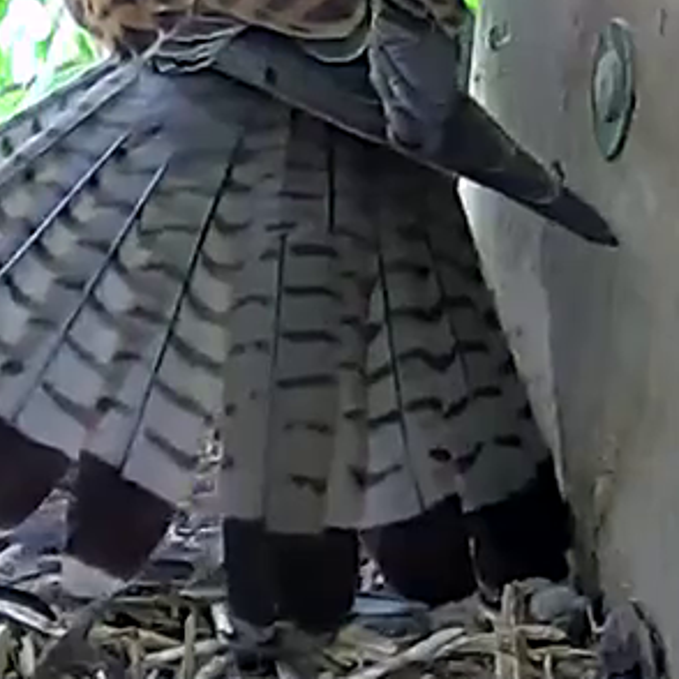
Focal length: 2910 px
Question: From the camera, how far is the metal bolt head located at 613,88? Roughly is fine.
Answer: 29 in

